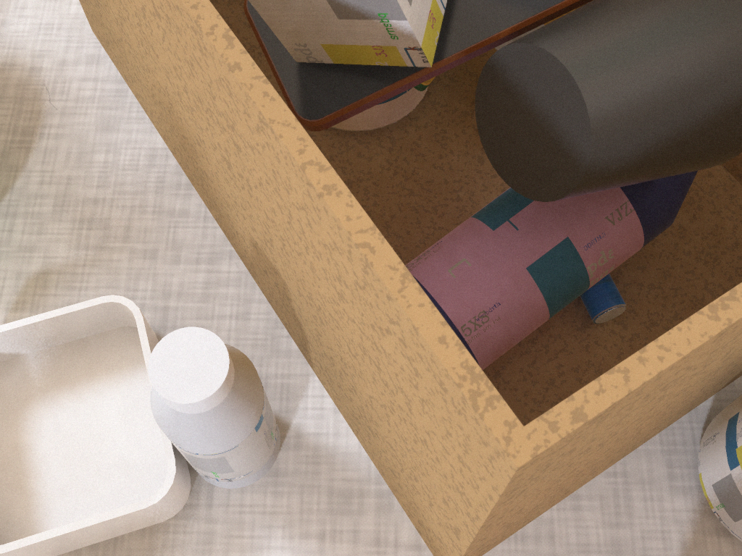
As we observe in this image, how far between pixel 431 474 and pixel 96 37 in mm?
368

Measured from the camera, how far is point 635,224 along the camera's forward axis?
394mm

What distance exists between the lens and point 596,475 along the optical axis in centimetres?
41.0

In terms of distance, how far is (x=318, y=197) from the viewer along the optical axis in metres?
0.233

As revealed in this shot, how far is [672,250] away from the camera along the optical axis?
0.464m

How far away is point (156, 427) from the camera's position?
426 millimetres

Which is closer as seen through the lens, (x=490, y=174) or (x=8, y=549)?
(x=8, y=549)

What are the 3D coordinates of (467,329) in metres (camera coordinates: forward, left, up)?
(0.382, -0.042, -0.022)

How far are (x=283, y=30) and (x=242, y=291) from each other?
17.0cm

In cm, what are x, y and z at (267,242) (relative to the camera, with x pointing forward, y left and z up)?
(35.5, 4.2, 1.5)

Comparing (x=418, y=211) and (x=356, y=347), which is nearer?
(x=356, y=347)

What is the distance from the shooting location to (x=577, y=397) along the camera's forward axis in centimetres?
20.5

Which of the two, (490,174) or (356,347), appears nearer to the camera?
(356,347)

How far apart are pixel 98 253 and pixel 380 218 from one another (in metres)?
0.153

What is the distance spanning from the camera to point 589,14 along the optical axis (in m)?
0.318

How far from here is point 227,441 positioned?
0.346 meters

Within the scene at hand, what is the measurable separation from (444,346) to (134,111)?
355mm

